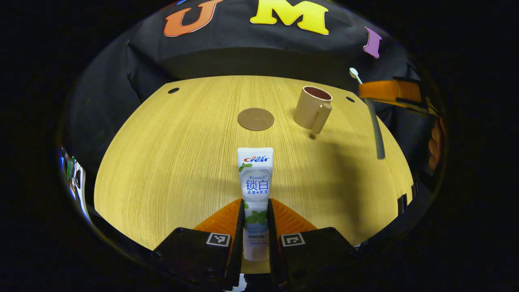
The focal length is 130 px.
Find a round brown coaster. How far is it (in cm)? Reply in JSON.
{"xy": [255, 119], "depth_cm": 31.4}
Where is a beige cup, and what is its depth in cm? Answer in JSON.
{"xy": [310, 107], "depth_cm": 26.4}
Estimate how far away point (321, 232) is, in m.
0.064
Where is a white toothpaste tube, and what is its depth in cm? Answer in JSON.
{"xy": [255, 178], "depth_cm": 12.5}
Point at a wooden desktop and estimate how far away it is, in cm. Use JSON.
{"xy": [170, 154], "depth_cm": 23.0}
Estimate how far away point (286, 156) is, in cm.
25.4
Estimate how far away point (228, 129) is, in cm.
28.7
